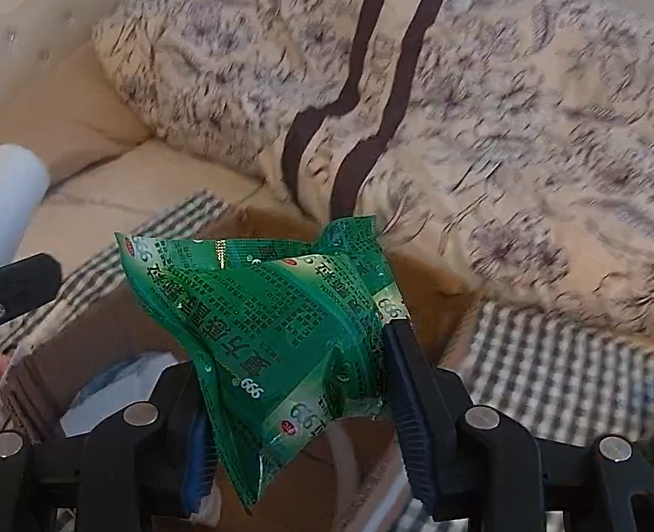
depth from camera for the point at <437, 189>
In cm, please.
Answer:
54 cm
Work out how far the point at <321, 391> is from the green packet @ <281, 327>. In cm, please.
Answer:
2 cm
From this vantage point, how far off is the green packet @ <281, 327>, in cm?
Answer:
10 cm
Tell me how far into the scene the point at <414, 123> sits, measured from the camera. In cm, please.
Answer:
67 cm
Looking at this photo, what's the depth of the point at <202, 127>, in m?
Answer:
0.68 m
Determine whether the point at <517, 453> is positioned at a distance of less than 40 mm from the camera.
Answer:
no
